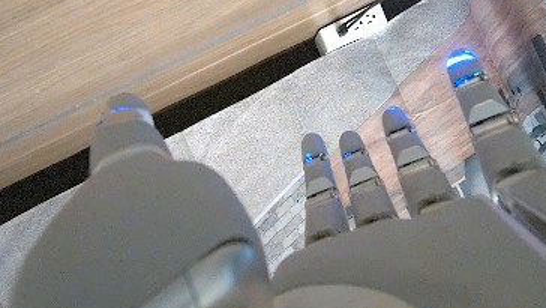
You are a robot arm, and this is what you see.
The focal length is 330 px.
Q1. Pick the farther one: the spot at pixel (x=186, y=135) or the spot at pixel (x=105, y=59). Reply in plain English.
A1. The spot at pixel (x=186, y=135) is further.

Q2. Looking at this photo, is the spot at pixel (x=60, y=38) farther from the camera than the spot at pixel (x=170, y=29)? (Y/N)
A2. N

Q3. Give the depth of the spot at pixel (x=518, y=15) relative to the camera. Reply in plain English.
A3. The camera is 65.9 cm from the spot at pixel (x=518, y=15).

Q4. Compared with the spot at pixel (x=515, y=14), is the spot at pixel (x=156, y=3) closer to the camera? (Y/N)
A4. Y

